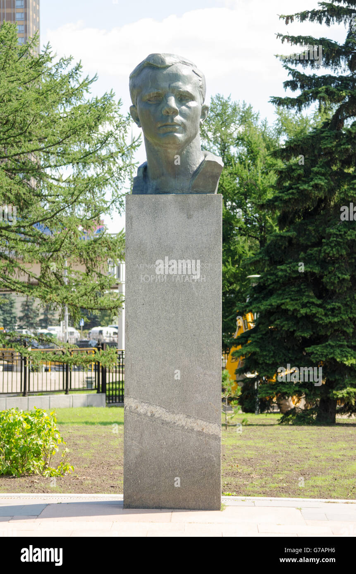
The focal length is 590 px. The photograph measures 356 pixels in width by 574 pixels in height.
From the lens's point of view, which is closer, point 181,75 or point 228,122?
point 181,75

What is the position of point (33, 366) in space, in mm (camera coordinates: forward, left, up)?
(13656, 3315, -1828)

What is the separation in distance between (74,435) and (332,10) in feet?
39.2

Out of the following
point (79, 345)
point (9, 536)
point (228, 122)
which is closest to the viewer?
point (9, 536)

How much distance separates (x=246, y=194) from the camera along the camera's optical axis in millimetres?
25953

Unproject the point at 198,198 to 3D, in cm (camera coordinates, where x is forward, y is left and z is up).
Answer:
(568, -20, 85)

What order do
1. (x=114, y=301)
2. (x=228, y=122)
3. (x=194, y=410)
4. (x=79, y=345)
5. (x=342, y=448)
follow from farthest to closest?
(x=79, y=345), (x=228, y=122), (x=114, y=301), (x=342, y=448), (x=194, y=410)

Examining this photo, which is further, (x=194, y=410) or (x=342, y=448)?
(x=342, y=448)

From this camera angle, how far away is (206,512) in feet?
17.9

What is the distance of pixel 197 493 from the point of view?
18.2 ft

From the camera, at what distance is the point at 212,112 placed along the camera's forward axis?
101 ft

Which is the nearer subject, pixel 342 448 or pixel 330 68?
pixel 342 448

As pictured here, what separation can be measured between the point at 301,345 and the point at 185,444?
8.97m

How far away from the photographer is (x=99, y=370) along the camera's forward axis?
17.7m

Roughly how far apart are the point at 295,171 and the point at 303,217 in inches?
49.7

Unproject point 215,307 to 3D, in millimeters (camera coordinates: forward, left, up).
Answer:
(5586, -350, -196)

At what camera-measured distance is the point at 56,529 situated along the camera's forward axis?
485 centimetres

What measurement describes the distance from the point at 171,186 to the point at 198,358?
1.76 meters

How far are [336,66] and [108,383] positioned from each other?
10.9 m

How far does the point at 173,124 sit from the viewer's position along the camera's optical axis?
5.74 m

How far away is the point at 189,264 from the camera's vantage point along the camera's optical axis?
5.64 metres

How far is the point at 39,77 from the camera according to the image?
47.4 ft

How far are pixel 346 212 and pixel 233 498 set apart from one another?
9.49m
